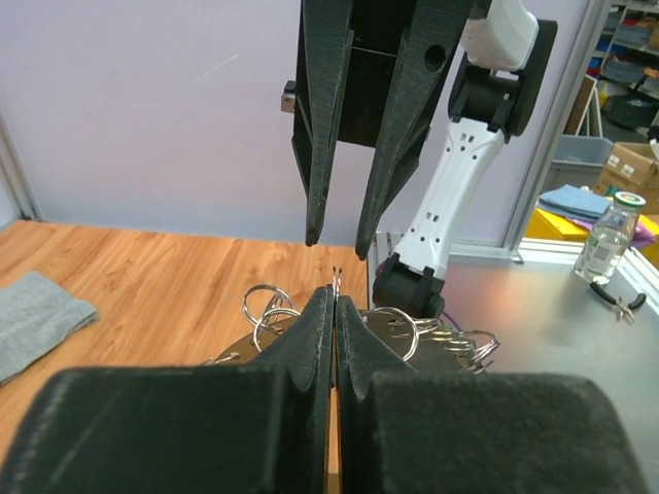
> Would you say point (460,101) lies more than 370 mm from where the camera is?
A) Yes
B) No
A) Yes
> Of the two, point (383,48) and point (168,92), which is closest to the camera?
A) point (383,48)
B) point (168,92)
A) point (383,48)
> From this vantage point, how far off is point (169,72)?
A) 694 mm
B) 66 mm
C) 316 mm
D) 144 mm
A) 694 mm
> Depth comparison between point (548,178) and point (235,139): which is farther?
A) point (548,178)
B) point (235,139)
A) point (548,178)
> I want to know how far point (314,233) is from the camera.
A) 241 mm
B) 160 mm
B) 160 mm
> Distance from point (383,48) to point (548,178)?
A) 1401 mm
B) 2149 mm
B) 2149 mm
